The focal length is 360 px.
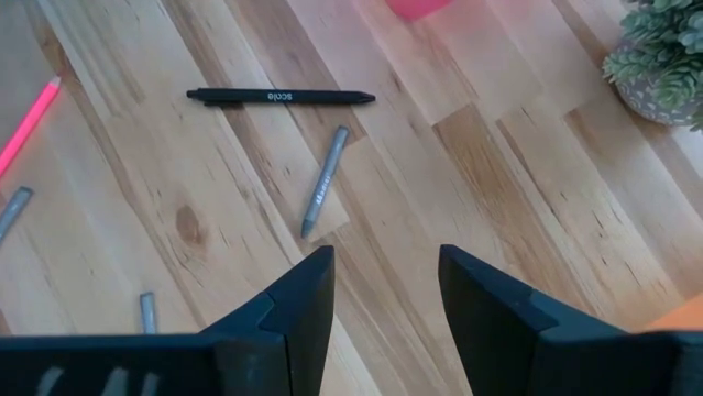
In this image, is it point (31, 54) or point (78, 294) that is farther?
point (31, 54)

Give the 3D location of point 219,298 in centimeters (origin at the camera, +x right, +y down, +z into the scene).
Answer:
(-9.8, 7.5, 26.7)

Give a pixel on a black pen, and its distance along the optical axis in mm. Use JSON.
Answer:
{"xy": [281, 98], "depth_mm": 273}

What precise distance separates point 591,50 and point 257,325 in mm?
323

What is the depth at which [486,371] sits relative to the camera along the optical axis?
77mm

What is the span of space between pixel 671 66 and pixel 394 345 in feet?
0.782

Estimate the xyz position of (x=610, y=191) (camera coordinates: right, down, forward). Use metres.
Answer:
(0.193, -0.004, 0.261)

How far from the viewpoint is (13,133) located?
0.286 meters

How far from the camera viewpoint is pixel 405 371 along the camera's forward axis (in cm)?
25.5

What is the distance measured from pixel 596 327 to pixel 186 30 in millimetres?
330

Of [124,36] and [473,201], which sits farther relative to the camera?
[124,36]

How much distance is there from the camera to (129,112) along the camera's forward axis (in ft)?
0.935

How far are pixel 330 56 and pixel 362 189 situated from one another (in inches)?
4.29

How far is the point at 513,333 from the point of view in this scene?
0.065 meters

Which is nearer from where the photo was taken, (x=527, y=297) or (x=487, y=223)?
(x=527, y=297)

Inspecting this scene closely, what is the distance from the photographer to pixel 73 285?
0.273 metres

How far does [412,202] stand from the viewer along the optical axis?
0.877 ft

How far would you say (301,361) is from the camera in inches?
2.68
